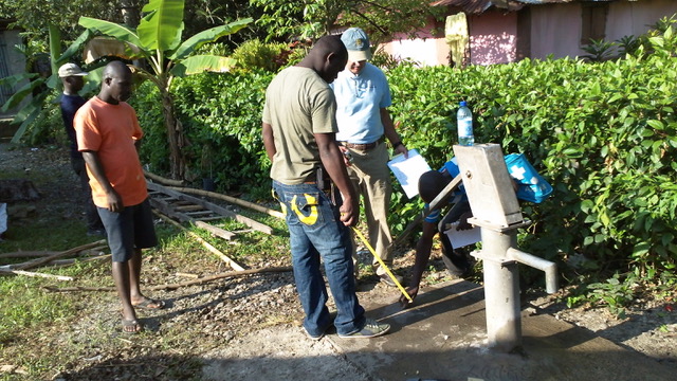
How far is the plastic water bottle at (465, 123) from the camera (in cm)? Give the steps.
Opposite edges: (462, 100), (466, 146)
Actual span: about 36.3 cm
Span in the image = sqrt((466 - 462)^2 + (146 - 100)^2) = 46 px
Focal length: about 600 px
Depth = focal length * actual span / span in the image = 600 * 36.3 / 46 = 473.5 cm
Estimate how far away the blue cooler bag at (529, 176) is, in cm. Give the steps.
Opposite edges: (504, 156), (544, 200)
Actual span: about 36.7 cm
Span in the image = sqrt((544 - 504)^2 + (200 - 156)^2) = 59 px
Depth = focal length * actual span / span in the image = 600 * 36.7 / 59 = 373.2 cm
